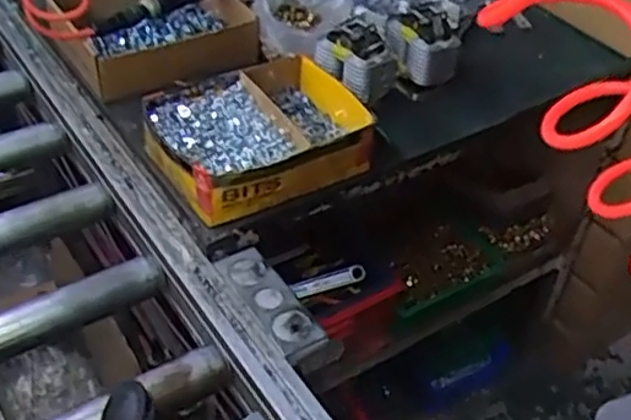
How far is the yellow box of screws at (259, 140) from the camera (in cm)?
94.7
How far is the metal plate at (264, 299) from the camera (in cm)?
82.3
